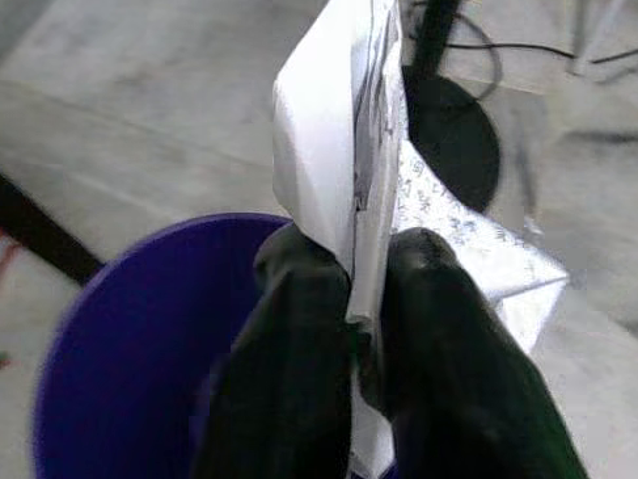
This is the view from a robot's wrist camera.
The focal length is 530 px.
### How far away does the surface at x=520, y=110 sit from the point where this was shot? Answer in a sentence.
From the lens, the surface at x=520, y=110 is about 32 in away.

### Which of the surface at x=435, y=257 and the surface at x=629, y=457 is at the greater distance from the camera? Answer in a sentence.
Out of the surface at x=435, y=257 and the surface at x=629, y=457, the one further from the camera is the surface at x=629, y=457.

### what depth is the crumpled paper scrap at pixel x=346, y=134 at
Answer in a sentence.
The z-distance from the camera to the crumpled paper scrap at pixel x=346, y=134 is 3 in.

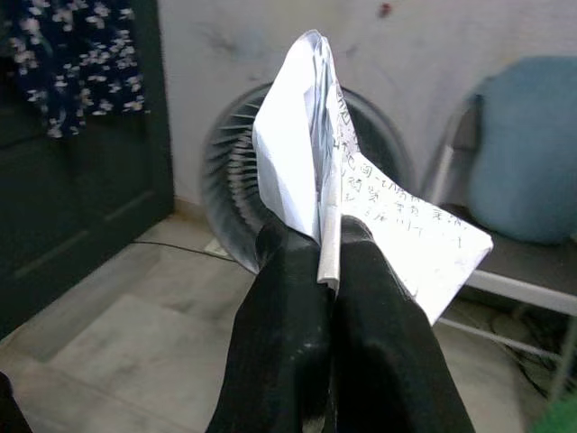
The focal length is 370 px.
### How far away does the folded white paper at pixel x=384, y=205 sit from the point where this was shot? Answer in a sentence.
From the lens, the folded white paper at pixel x=384, y=205 is about 5 in away.

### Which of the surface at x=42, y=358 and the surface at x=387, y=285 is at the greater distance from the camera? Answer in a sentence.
Out of the surface at x=42, y=358 and the surface at x=387, y=285, the one further from the camera is the surface at x=42, y=358.

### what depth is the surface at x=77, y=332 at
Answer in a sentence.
The z-distance from the camera to the surface at x=77, y=332 is 40 in.

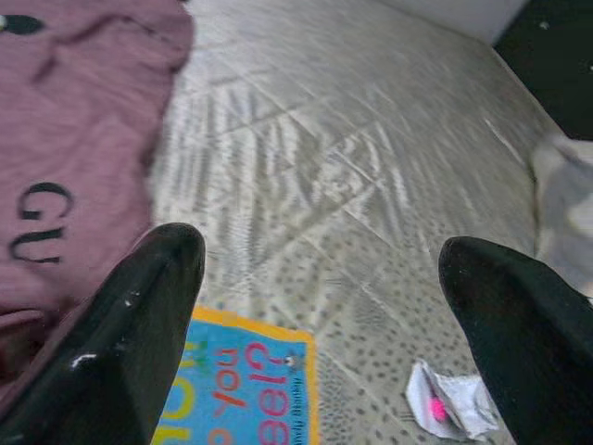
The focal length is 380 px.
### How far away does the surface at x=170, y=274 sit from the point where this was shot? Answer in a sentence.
From the lens, the surface at x=170, y=274 is about 3 in away.

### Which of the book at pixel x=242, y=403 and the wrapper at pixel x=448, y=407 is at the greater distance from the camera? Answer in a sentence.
Out of the book at pixel x=242, y=403 and the wrapper at pixel x=448, y=407, the one further from the camera is the wrapper.

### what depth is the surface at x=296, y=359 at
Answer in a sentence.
The z-distance from the camera to the surface at x=296, y=359 is 14 in.

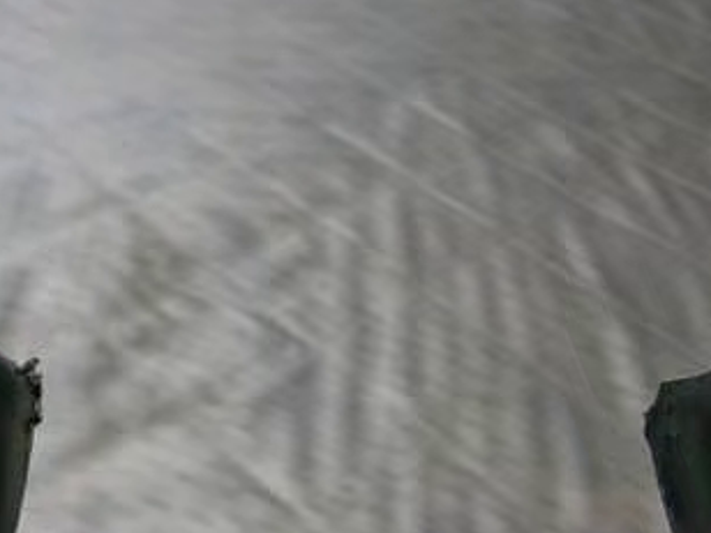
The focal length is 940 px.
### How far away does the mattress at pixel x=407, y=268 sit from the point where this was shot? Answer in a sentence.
From the lens, the mattress at pixel x=407, y=268 is about 26 in away.

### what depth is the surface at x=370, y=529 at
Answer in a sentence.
The z-distance from the camera to the surface at x=370, y=529 is 19 in.

